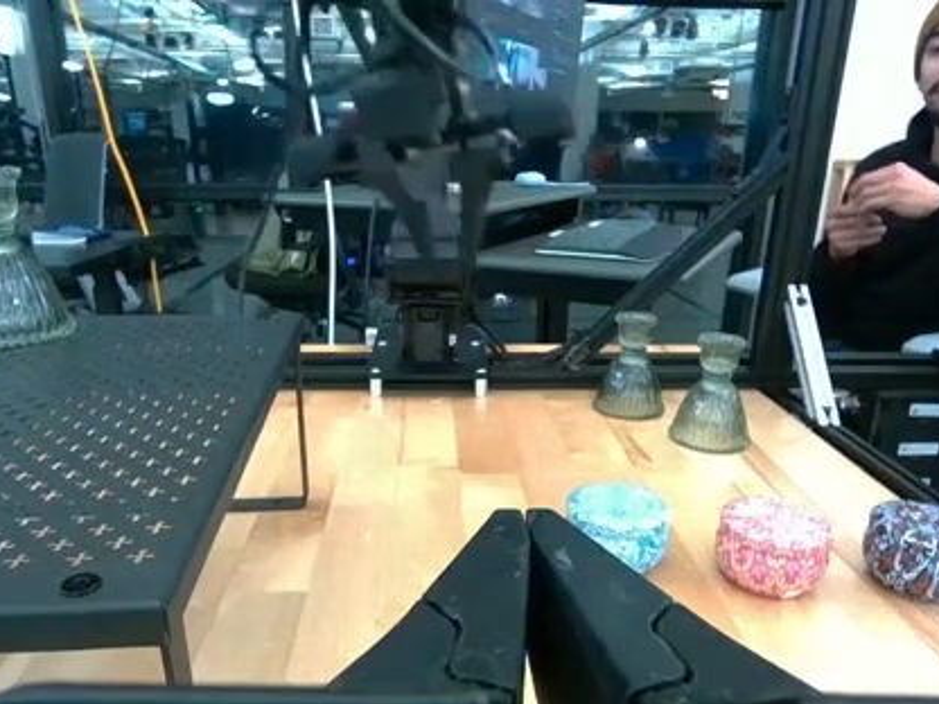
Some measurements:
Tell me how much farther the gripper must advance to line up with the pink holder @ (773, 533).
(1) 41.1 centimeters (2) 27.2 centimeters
2

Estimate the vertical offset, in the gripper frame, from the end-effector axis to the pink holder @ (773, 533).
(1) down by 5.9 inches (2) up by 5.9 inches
1

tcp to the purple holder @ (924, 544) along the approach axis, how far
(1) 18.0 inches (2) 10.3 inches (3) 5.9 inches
2

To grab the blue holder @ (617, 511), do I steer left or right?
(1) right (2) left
1

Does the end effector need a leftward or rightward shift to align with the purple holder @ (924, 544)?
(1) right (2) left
1

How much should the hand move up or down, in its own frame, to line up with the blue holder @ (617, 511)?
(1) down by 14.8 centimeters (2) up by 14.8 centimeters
1

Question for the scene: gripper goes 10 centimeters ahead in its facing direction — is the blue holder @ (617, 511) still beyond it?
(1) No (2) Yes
2

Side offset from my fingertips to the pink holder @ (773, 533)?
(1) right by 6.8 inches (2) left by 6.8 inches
1

